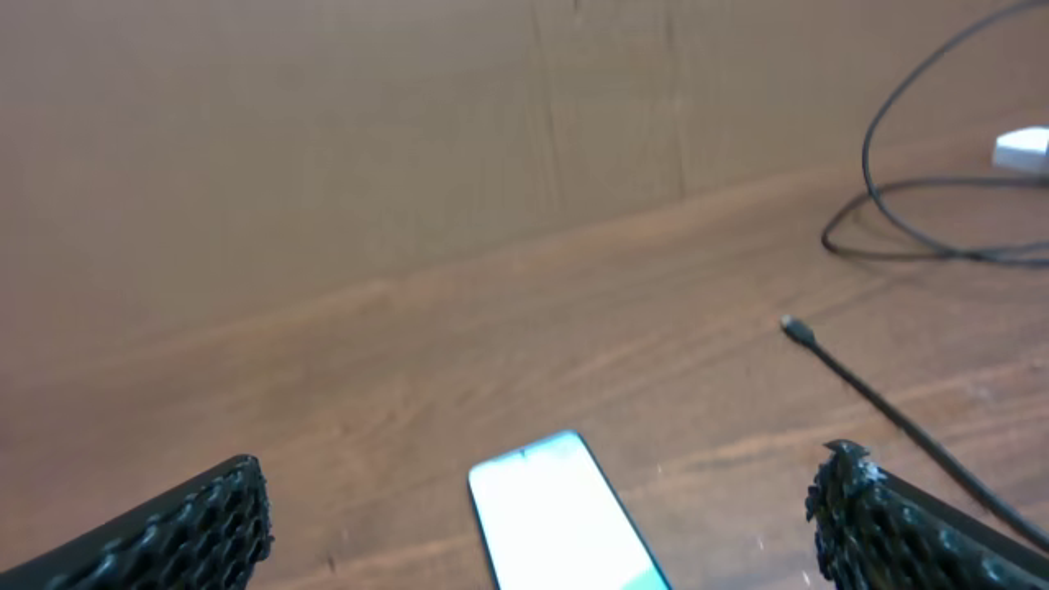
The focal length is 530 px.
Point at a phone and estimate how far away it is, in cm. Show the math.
Location: (563, 540)
Edge pixels: (489, 558), (622, 507)
Size in the image = √((622 - 489)² + (558 - 507)²) = 142 px
Actual size ≈ 7.3 cm
Distance from the camera = focal length × actual size / size in the image = 530 × 7.3 / 142 = 27.2 cm
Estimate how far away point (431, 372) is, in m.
0.436
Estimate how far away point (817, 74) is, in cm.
62.1
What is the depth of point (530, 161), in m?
0.603
